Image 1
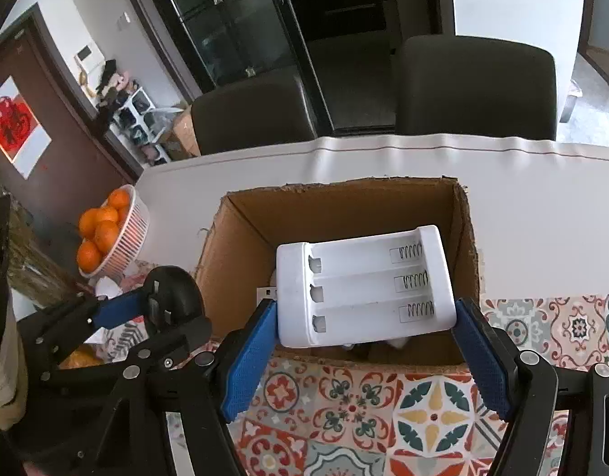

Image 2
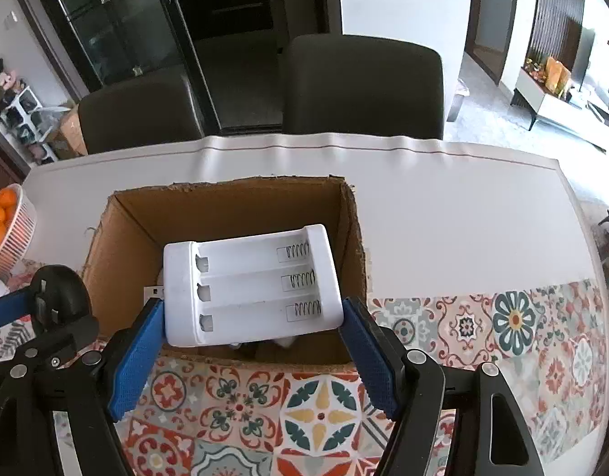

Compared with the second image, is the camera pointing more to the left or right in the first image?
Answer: left
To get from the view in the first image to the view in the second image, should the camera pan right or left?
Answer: right
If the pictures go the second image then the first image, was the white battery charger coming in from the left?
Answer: yes
